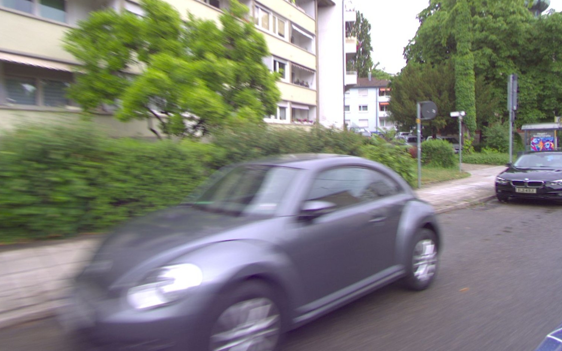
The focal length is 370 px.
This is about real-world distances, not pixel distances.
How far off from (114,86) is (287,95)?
1648 centimetres

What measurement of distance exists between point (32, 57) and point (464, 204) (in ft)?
43.1

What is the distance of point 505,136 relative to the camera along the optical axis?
2606 cm

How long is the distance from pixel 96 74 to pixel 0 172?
5.84 meters

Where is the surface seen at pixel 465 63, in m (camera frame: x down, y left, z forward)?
(-7.52, -12.74, 26.06)

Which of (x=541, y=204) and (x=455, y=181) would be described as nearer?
(x=541, y=204)

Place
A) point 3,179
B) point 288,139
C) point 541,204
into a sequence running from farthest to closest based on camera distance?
point 541,204 > point 288,139 > point 3,179

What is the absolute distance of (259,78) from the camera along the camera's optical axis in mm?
10719

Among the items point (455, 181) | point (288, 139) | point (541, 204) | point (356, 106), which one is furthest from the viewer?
point (356, 106)

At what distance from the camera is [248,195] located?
4370 mm

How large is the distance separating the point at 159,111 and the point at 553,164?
11.3m

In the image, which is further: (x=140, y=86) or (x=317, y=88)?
(x=317, y=88)

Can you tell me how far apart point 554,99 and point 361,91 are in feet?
141

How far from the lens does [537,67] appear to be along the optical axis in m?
30.3

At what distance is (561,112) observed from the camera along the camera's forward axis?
3039 cm

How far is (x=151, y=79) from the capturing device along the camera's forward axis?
26.8 feet

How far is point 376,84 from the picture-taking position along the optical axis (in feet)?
232

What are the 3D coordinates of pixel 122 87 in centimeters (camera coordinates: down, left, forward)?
(-244, 454, 1030)

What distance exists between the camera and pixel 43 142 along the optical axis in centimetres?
534

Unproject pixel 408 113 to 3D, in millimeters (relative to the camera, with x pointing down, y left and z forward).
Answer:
(-4606, -9664, 28662)

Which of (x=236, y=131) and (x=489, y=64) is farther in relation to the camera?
(x=489, y=64)

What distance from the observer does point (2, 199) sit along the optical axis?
5160 mm

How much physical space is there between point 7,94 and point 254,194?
11.8 metres
